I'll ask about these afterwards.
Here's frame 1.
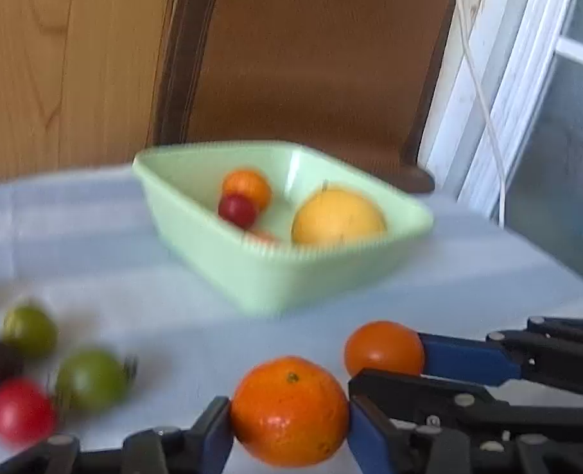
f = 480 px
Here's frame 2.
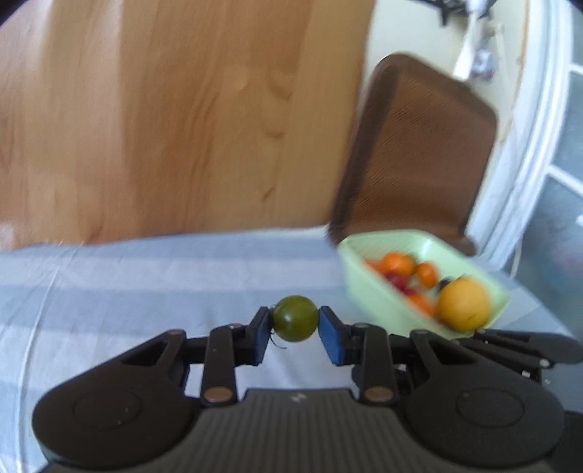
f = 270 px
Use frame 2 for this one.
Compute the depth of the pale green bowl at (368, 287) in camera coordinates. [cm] About 25.0 cm.
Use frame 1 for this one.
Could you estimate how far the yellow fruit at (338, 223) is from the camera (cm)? The camera is 29.2 cm from the yellow fruit at (338, 223).
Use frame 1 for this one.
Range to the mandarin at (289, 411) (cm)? 13.2 cm.
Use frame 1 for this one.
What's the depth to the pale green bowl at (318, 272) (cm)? The depth is 26.2 cm.
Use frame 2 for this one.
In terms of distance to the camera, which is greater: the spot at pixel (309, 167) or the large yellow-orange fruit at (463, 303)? The spot at pixel (309, 167) is farther.
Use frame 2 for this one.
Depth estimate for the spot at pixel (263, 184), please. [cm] 34.9 cm.
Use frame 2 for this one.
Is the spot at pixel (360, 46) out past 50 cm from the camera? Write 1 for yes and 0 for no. 0
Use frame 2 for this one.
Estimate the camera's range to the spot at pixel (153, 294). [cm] About 23.1 cm.
